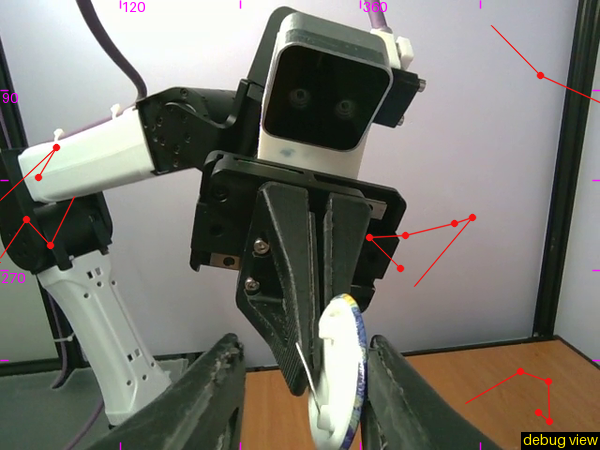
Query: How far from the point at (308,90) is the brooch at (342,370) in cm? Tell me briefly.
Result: Between the brooch at (342,370) and the point at (308,90), the distance is 10 cm.
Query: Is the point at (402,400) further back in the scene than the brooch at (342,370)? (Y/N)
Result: N.
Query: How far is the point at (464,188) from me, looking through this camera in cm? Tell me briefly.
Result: Looking through the camera, the point at (464,188) is about 73 cm away.
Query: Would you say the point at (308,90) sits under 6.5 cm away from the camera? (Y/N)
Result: N.
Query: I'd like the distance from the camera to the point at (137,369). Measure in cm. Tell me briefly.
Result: The point at (137,369) sits 42 cm from the camera.
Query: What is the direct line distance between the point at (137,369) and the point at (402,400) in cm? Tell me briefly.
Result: Straight-line distance, the point at (137,369) to the point at (402,400): 43 cm.
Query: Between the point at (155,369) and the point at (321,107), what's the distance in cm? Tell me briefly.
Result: The real-world distance between the point at (155,369) and the point at (321,107) is approximately 41 cm.
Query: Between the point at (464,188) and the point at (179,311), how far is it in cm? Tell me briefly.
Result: The 3D distance between the point at (179,311) and the point at (464,188) comes to 63 cm.
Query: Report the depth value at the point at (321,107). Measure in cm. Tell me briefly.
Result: Along the camera's viewing axis, the point at (321,107) is 14 cm out.
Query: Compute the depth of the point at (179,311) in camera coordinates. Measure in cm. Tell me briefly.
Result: From the viewpoint of this photo, the point at (179,311) is 74 cm away.
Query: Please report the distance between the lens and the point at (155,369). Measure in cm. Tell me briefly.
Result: The distance between the lens and the point at (155,369) is 44 cm.
